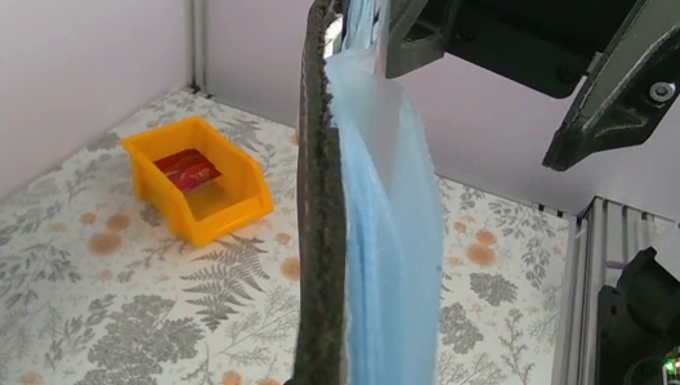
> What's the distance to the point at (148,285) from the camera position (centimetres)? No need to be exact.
64
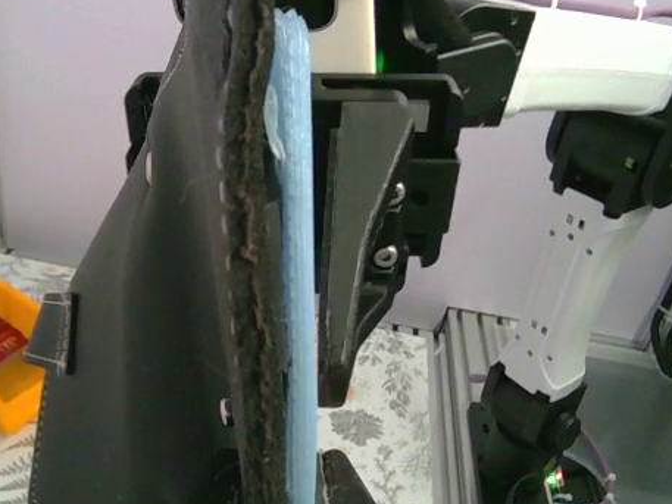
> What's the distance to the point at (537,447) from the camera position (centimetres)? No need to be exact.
63
